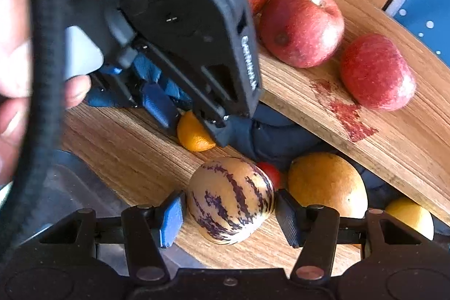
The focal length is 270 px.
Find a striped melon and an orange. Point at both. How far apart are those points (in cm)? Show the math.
Striped melon: at (230, 194), depth ≈ 12.5 cm
Orange: at (194, 137), depth ≈ 19.5 cm
Offset in the image plane ≈ 3.6 cm
Depth offset = 19.5 - 12.5 = 7.0 cm
Distance = √(offset in the image plane² + depth offset²) = √(3.6² + 7.0²) = 7.9 cm
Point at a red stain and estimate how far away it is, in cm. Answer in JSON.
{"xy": [347, 114], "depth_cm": 20.0}
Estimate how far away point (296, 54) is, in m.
0.19
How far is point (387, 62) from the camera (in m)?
0.18
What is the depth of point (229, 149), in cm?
22.6
